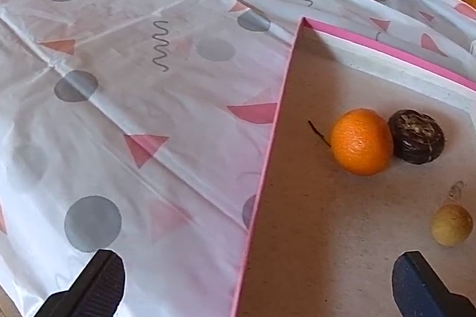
Input: Scanning the picture left to right like English text, which would you reach first, the orange at (x=361, y=140) or the small tan fruit at (x=450, y=224)?
Output: the orange
Input: Taking error as where the robot ended minus where it should be, in image x increasing rightward: if it should be at the orange at (x=361, y=140) but ended at the small tan fruit at (x=450, y=224), is the error positive or negative?
Output: positive
Input: Moving the dark round fruit at (x=419, y=140) the least distance sideways to touch a side border, which border, left or right, would it touch?
Output: right
Input: If a marble started at the dark round fruit at (x=419, y=140) and rolled straight toward the right edge of the photo, would it cross the photo's centre line?
Output: no
